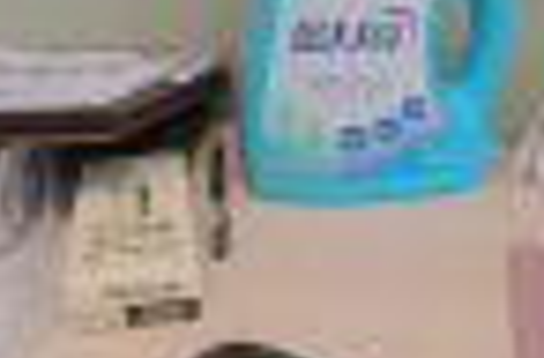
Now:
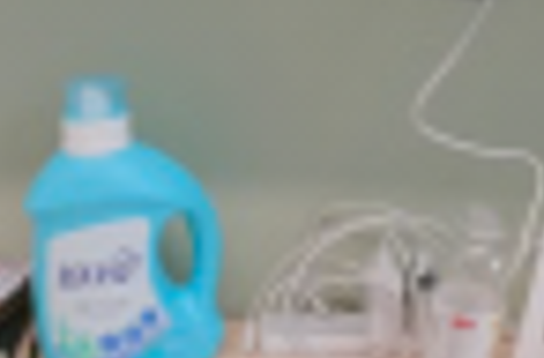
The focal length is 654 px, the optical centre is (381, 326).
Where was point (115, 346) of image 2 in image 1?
[360, 145]
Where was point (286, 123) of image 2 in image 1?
out of view
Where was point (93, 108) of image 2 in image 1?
out of view
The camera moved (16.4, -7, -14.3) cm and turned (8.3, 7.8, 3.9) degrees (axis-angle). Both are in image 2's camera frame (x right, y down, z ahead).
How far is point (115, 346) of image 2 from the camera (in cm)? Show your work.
Match in image 1: (360, 145)
Lens distortion: too large to triangulate
Depth by eye ≈ 55.7 cm
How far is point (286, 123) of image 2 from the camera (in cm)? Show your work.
Match in image 1: out of view, so can't triangulate
Depth by eye ≈ 60.1 cm
